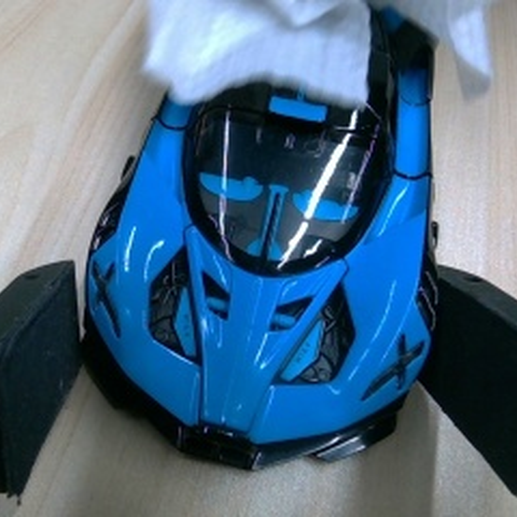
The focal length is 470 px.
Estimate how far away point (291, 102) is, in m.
0.089
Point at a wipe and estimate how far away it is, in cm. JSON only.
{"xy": [227, 44], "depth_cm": 8.9}
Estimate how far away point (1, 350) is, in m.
0.061
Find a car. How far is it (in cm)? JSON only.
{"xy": [261, 270], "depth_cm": 8.0}
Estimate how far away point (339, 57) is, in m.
0.091
